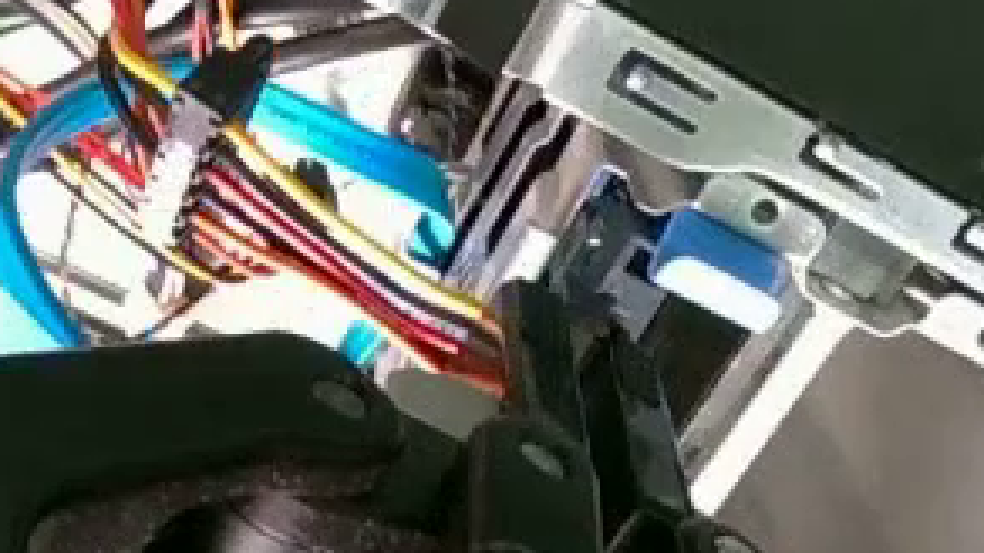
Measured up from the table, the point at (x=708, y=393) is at 15.3 cm.
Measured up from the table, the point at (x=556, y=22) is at 17.0 cm.
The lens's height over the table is 32.3 cm.
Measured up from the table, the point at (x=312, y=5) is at 7.3 cm.
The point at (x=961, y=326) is 16.0 cm above the table.
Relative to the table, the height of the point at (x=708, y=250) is 16.2 cm.
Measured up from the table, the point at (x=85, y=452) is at 24.2 cm.
